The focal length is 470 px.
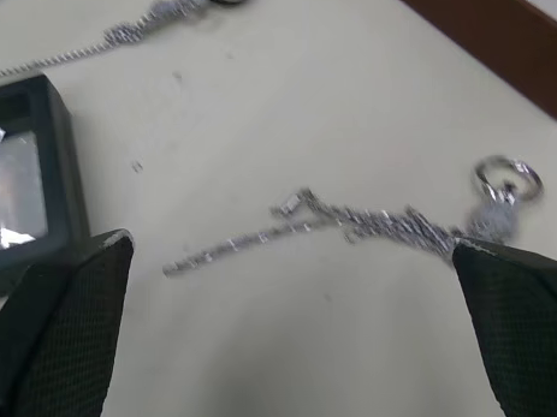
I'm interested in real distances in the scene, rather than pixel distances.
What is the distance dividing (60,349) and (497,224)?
12.5cm

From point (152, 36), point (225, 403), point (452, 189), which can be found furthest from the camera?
point (152, 36)

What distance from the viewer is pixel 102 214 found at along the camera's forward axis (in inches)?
5.90

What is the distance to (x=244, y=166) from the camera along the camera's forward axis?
157mm

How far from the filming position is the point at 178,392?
12.4 cm

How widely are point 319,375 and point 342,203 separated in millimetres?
53

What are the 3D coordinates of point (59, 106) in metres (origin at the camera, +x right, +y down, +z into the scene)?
(-0.075, -0.035, 0.156)

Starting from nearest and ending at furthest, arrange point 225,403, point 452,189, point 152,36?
point 225,403 → point 452,189 → point 152,36

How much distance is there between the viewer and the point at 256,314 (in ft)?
0.44

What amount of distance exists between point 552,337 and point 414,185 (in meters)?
0.09

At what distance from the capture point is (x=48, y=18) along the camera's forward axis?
192 millimetres

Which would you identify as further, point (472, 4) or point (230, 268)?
point (472, 4)

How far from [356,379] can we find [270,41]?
12.7cm

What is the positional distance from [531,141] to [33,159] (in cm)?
16.8

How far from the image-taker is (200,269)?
14.0 cm

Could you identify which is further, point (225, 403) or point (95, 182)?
point (95, 182)

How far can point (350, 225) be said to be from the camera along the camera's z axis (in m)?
0.15

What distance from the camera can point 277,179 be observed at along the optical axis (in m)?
0.15

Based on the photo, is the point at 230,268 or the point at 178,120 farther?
the point at 178,120

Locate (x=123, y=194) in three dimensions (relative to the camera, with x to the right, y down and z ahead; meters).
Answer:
(-0.052, -0.005, 0.153)

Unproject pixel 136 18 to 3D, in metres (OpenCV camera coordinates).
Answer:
(-0.059, -0.078, 0.190)

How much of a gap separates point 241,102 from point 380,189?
5.9cm

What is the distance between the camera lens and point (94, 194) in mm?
153
